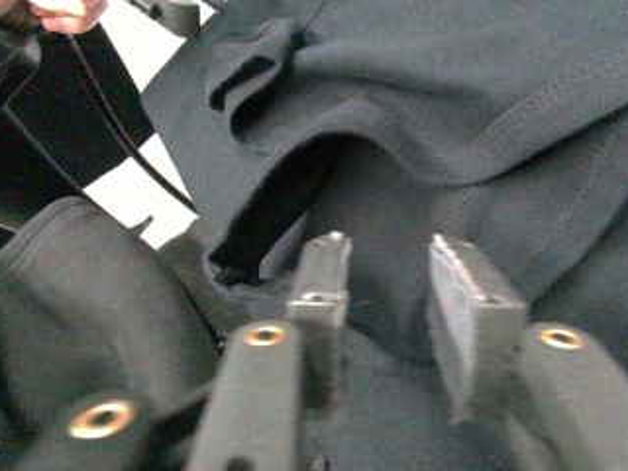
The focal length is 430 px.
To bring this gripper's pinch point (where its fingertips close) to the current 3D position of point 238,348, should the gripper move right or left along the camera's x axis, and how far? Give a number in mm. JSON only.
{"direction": "left", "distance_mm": 29}

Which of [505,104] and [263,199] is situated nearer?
[505,104]

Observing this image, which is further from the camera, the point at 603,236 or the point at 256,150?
the point at 256,150

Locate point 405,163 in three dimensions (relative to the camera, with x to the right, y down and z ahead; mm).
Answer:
(32, -25, 146)

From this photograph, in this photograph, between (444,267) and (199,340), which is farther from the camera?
(199,340)

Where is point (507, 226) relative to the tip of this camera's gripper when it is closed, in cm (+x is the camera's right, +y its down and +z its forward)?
(4.7, -0.9, 2.6)

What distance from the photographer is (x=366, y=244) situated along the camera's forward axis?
167mm

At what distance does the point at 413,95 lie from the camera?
0.530 feet

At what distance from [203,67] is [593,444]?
294mm

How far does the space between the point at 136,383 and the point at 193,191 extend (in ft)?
0.337

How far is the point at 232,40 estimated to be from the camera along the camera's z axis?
0.265 m

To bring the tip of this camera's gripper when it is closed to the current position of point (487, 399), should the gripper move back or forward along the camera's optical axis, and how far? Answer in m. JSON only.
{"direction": "back", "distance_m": 0.039}

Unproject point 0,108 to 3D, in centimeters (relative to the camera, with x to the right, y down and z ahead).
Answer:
(-25.3, -10.3, 36.3)

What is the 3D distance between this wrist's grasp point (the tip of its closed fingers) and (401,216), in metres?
0.056

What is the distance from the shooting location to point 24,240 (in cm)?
28.8

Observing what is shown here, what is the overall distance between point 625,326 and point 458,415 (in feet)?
0.224

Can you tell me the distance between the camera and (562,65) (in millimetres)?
120

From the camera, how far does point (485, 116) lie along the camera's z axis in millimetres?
139

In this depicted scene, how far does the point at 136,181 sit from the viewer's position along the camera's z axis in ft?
4.585

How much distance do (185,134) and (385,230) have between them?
0.158 m

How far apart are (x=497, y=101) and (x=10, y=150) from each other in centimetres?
41.3

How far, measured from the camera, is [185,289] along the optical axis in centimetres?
26.7

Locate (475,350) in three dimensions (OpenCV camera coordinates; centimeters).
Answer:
(2.8, 2.0, 7.1)

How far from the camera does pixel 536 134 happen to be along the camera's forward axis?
123 millimetres

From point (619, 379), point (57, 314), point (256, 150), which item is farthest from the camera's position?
point (57, 314)

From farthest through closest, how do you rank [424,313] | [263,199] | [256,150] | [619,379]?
[256,150] → [263,199] → [424,313] → [619,379]

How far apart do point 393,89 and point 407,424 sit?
0.408ft
